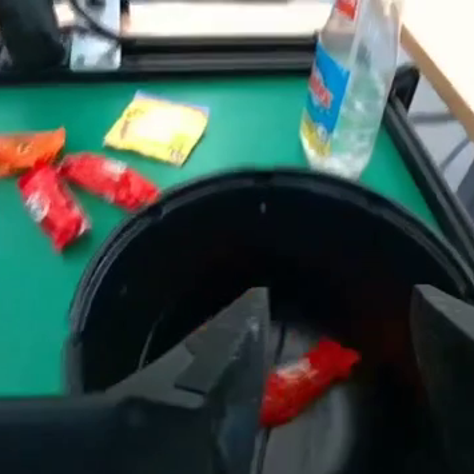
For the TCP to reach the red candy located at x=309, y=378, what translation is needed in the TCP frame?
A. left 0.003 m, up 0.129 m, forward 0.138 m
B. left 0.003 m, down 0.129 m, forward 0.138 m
B.
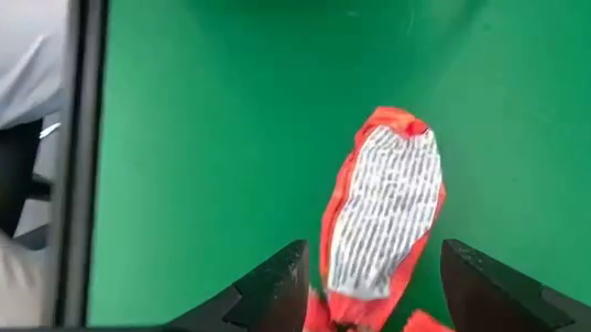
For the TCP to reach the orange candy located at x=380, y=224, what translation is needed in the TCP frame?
Right 0.002 m, up 0.003 m, forward 0.017 m
